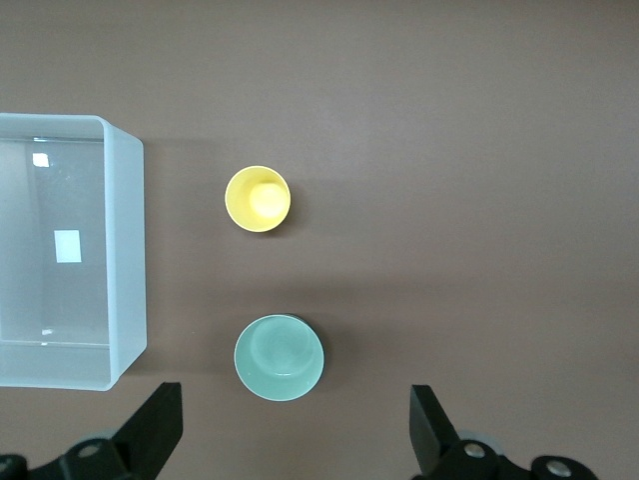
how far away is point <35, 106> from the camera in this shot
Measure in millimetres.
Around 526 millimetres
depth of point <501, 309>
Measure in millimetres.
Around 545 millimetres
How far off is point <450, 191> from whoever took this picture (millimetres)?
Around 527 millimetres
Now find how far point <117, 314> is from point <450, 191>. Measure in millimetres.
Around 456 millimetres
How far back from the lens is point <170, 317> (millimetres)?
Around 557 millimetres
